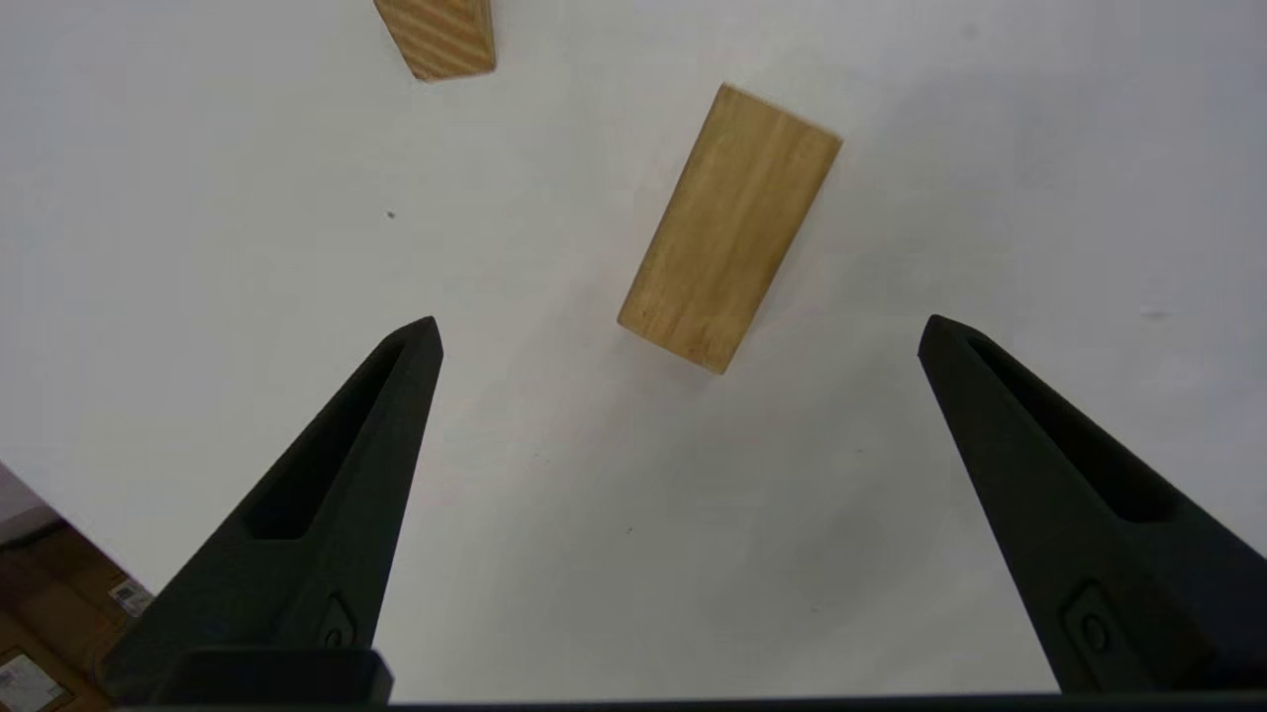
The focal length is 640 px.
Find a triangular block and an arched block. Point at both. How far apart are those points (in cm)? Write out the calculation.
Triangular block: pixel (436, 35), depth: about 16.8 cm
Arched block: pixel (730, 227), depth: about 14.5 cm
Gap in the image plane: about 9.4 cm
Depth gap = 16.8 - 14.5 = 2.3 cm
Straight-line distance = sqrt(gap in the image plane^2 + depth gap^2) = sqrt(9.4^2 + 2.3^2) = 9.7 cm
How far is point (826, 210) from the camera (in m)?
0.17
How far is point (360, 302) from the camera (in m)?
0.20
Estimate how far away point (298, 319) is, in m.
0.21
